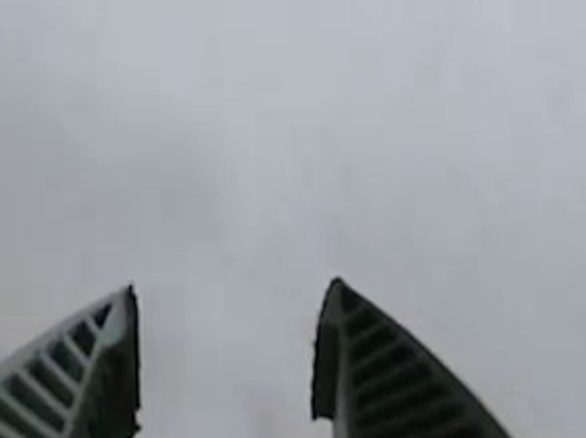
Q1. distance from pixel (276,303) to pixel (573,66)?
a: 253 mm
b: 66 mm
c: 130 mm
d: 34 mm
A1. b

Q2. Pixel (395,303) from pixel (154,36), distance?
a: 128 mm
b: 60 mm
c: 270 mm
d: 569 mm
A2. b

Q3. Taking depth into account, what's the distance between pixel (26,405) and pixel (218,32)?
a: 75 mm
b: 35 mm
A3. a

